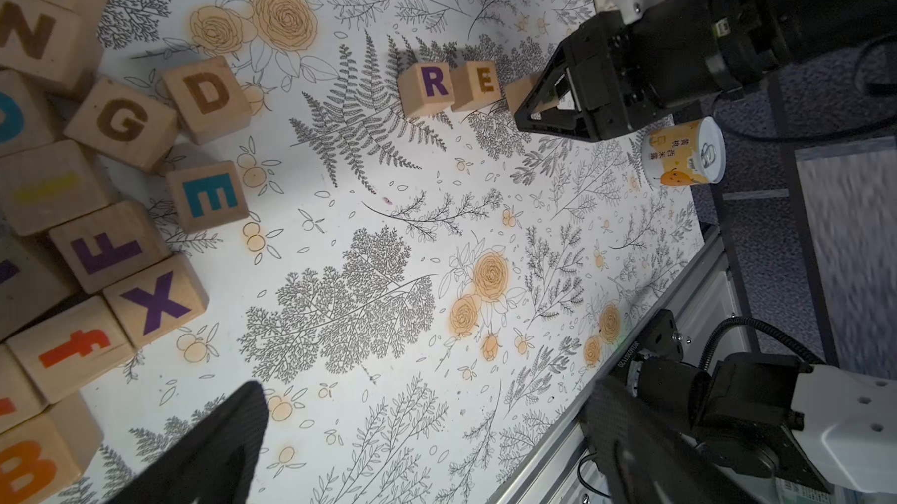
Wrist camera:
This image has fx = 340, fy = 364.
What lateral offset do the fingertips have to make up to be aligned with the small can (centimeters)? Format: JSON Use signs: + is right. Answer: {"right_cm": 30.4}
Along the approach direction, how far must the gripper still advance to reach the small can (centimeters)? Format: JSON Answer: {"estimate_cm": 31.4}
